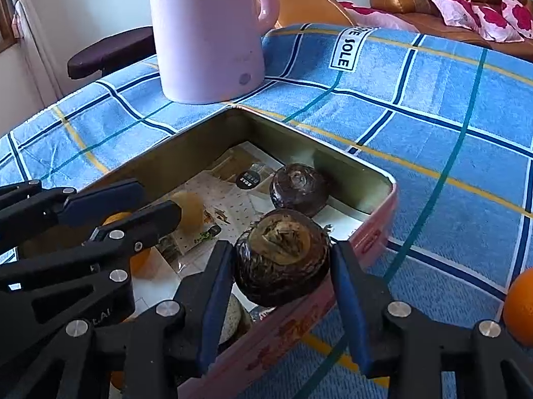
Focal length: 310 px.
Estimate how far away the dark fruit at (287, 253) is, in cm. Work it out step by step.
Physical size ≈ 3.8 cm
Edges: (241, 291), (320, 227)
Size in pixels = √((320 − 241)² + (291 − 227)²) = 102 px
Depth = focal length × physical size / size in pixels = 310 × 3.8 / 102 = 11.5 cm
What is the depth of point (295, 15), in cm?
96.9
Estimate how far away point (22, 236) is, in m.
0.119
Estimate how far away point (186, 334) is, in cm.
6.9
